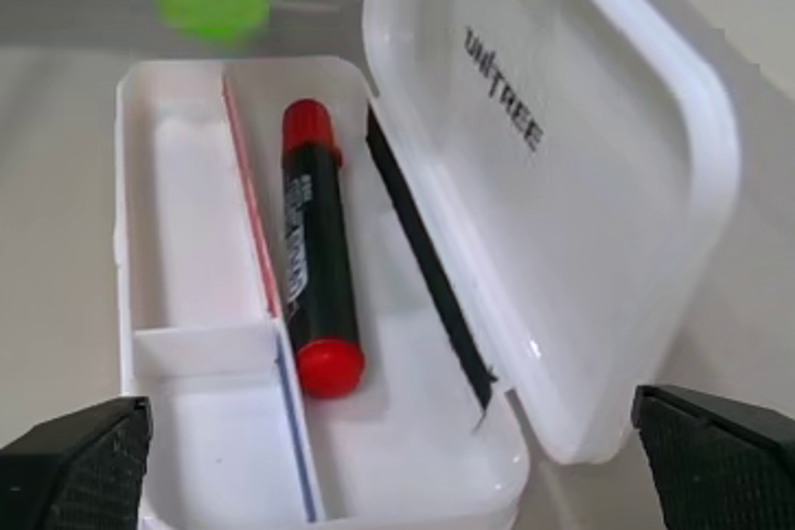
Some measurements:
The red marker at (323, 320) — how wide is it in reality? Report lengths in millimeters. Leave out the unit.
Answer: 16
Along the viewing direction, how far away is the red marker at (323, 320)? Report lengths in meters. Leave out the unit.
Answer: 0.208
